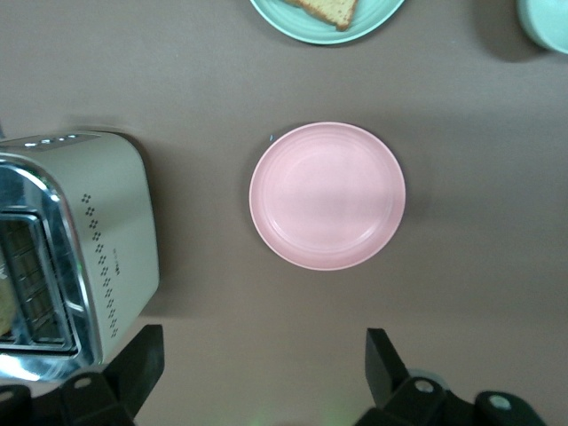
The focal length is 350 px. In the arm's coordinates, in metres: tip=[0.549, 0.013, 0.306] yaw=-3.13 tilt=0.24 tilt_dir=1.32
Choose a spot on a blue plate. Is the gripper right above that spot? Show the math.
Blue plate: at (287, 18)
Where the gripper would land: (292, 189)
Gap right in the picture ~ -0.003 m
Gap up in the picture ~ 0.201 m
Picture right, in the arm's axes = (cos(yaw), sin(yaw)) = (cos(-3.13), sin(-3.13)) = (-1.000, -0.012)
Picture up, in the arm's axes = (-sin(yaw), cos(yaw)) = (0.012, -1.000)
Move = gap right * picture right + gap up * picture up = -0.003 * (-1.000, -0.012) + 0.201 * (0.012, -1.000) = (0.005, -0.201) m
Goal = tip + move = (0.549, 0.013) + (0.005, -0.201) = (0.554, -0.188) m
Length of the move = sqrt(0.005**2 + (-0.201)**2) = 0.201 m
Lined up (within 0.02 m)? 0.201 >= 0.02, so no
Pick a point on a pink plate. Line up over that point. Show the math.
Pink plate: at (326, 195)
Where the gripper would land: (292, 189)
Gap right in the picture ~ 0.044 m
Gap up in the picture ~ -0.009 m
Picture right, in the arm's axes = (cos(yaw), sin(yaw)) = (cos(-3.13), sin(-3.13)) = (-1.000, -0.012)
Picture up, in the arm's axes = (-sin(yaw), cos(yaw)) = (0.012, -1.000)
Move = gap right * picture right + gap up * picture up = 0.044 * (-1.000, -0.012) + (-0.009) * (0.012, -1.000) = (-0.044, 0.008) m
Goal = tip + move = (0.549, 0.013) + (-0.044, 0.008) = (0.505, 0.021) m
Length of the move = sqrt((-0.044)**2 + 0.008**2) = 0.045 m
Already lined up (within 0.02 m)? 0.045 >= 0.02, so no
